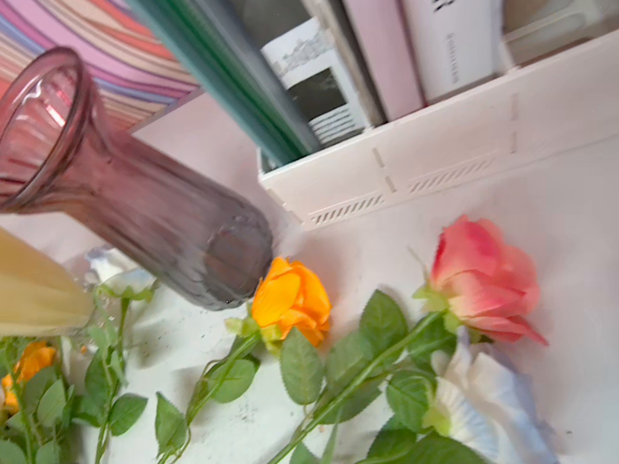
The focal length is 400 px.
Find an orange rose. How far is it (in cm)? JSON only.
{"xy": [291, 301], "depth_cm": 30.1}
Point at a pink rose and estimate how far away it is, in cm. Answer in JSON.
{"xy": [484, 274], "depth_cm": 23.4}
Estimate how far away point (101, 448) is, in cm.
40.1
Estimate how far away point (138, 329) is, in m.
0.44
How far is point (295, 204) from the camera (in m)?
0.33
